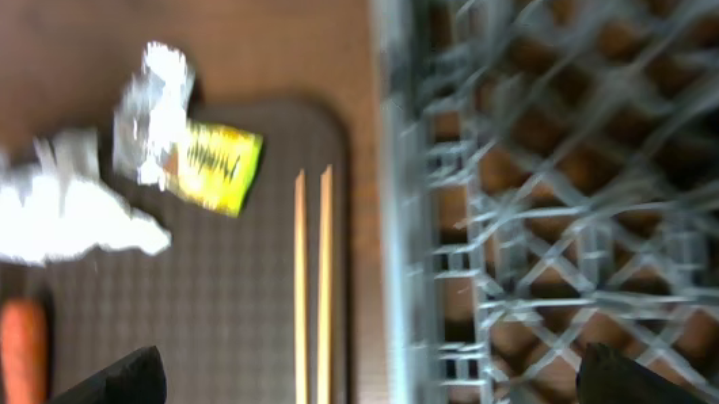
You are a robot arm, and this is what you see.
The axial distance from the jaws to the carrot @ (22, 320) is 0.202 m.
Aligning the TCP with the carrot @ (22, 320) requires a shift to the left.
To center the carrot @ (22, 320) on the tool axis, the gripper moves 0.276 m left and 0.139 m down.
